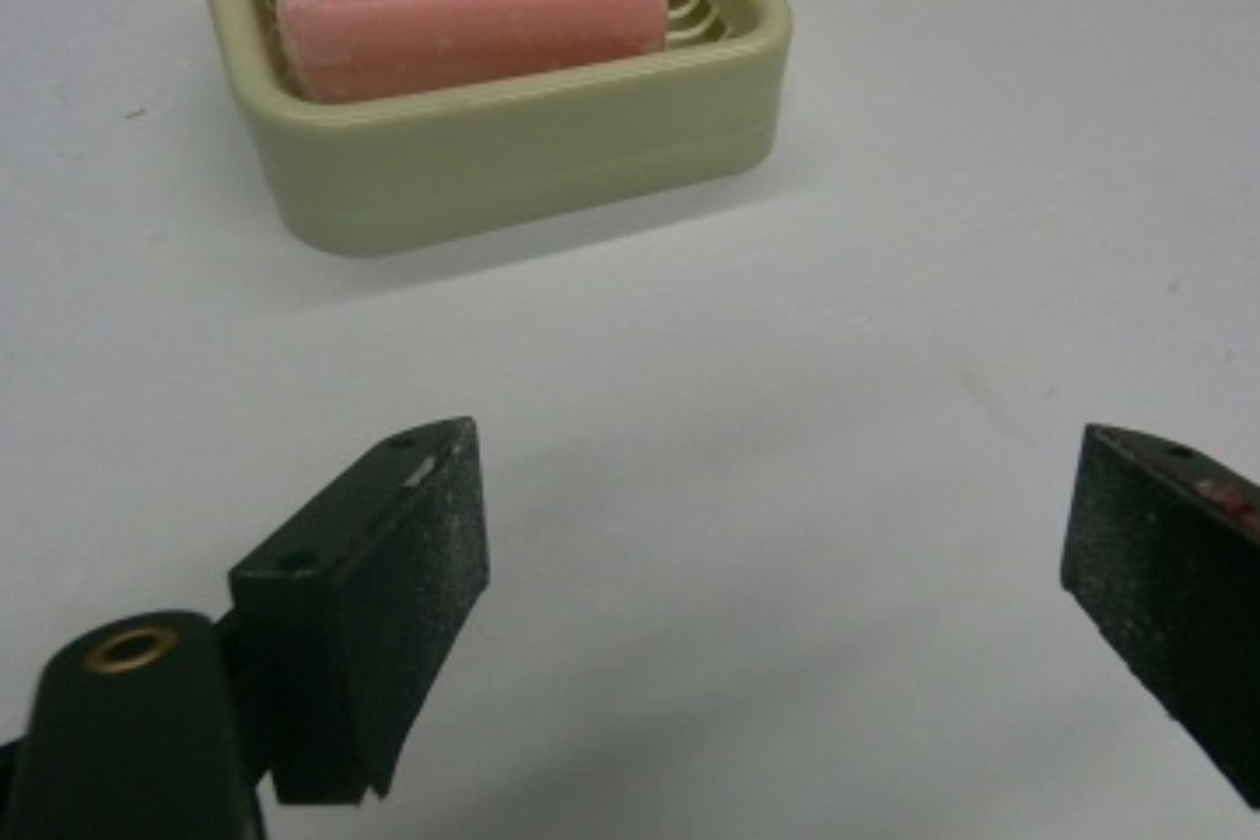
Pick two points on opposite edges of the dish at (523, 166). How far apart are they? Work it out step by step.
Physical size ≈ 11.4 cm
Edge pixels: (250, 127), (775, 127)
Size in the image = 775 - 250 = 525 px
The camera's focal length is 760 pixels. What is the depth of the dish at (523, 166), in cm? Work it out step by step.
Depth = focal length × physical size / size in the image = 760 × 11.4 / 525 = 16.5 cm
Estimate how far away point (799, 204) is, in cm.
19.1
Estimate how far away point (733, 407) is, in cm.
15.8
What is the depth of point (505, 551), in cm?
13.7
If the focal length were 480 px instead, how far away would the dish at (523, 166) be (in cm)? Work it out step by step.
Depth = focal length × physical size / size in the image = 480 × 11.4 / 525 = 10.4 cm
